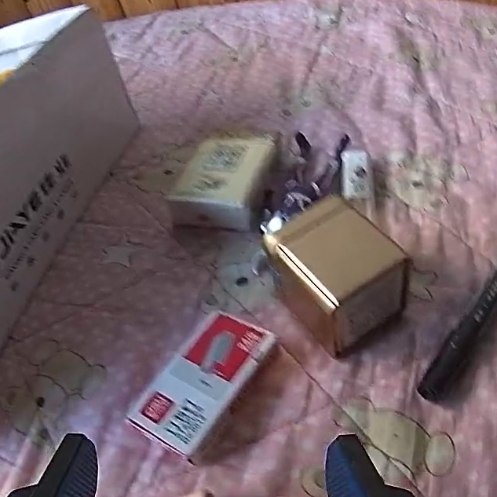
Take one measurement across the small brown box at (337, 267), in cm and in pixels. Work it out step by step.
Actual size ≈ 6.3 cm
Edge pixels: (300, 214), (379, 326)
Size in the image = sqrt((379 - 300)^2 + (326 - 214)^2) = 137 px
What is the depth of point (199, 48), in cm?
47.0
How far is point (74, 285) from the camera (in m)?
0.298
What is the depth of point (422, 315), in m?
0.223
